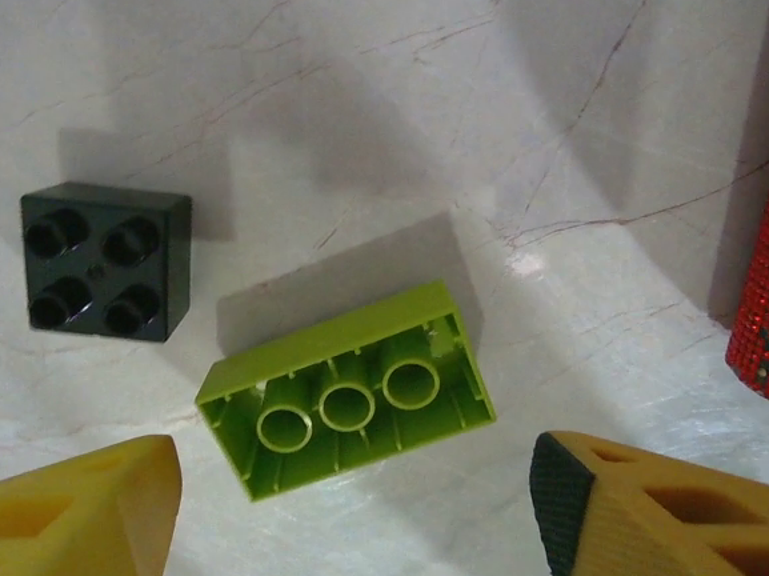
* **the black lego at (105, 262) L/R of the gripper:** Left
* **Tool tip up/down in camera frame to the black lego at (105, 262):** Up
* **distance, fingertips to the lime lego at (348, 390):** 3.8 cm
* **camera-to-black lego at (105, 262) distance:** 11.0 cm
